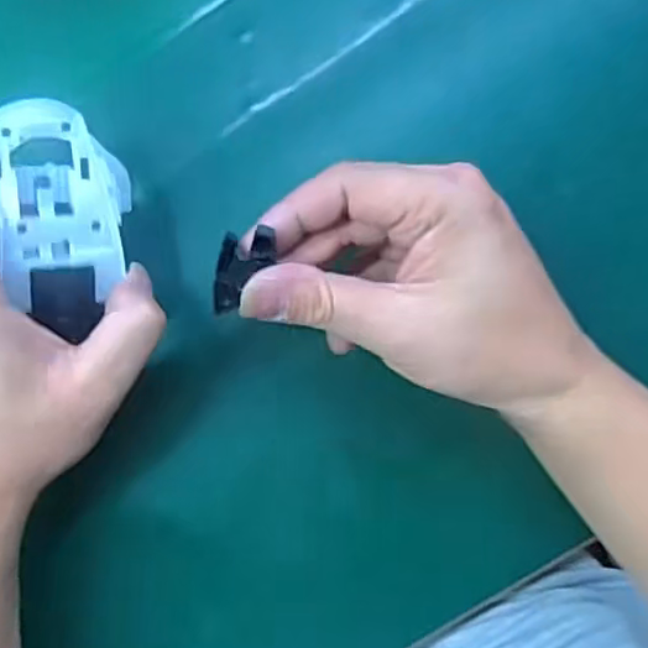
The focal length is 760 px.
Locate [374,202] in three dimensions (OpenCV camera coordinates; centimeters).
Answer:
(1.7, -4.3, 27.6)

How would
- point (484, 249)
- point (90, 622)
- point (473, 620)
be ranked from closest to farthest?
point (484, 249), point (90, 622), point (473, 620)

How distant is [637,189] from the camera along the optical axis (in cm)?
36.8

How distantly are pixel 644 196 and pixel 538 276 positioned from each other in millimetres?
105

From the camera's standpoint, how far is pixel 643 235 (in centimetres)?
36.8

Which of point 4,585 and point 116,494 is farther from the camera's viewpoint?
point 116,494

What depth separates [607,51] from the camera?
0.364 m

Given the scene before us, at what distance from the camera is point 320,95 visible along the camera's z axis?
0.361 meters

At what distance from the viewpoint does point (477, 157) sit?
1.197 feet

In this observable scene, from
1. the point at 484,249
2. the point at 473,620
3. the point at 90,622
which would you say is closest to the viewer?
the point at 484,249

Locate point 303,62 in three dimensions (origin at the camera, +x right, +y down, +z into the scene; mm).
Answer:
(-11, -120, 361)

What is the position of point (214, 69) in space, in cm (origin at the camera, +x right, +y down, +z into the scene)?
(-5.2, -11.7, 35.8)

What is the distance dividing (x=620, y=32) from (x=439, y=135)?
9.0cm

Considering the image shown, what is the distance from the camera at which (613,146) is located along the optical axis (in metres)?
0.366

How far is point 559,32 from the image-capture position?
364 millimetres

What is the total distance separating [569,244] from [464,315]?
0.107 metres

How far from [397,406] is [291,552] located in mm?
86

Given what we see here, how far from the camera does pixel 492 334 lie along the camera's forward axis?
0.286 m

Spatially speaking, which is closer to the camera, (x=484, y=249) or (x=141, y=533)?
(x=484, y=249)

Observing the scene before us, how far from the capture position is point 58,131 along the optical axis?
11.73 inches

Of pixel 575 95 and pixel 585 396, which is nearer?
pixel 585 396

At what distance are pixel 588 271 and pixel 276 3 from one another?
0.191 m
